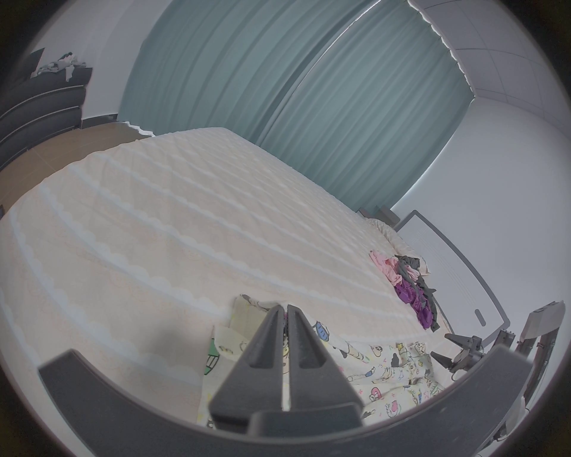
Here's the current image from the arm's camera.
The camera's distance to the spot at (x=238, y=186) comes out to 0.41 m.
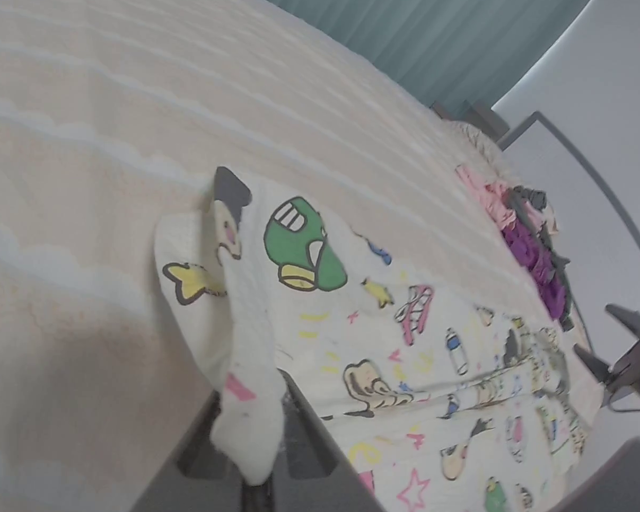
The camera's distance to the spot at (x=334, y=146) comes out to 0.28 m.
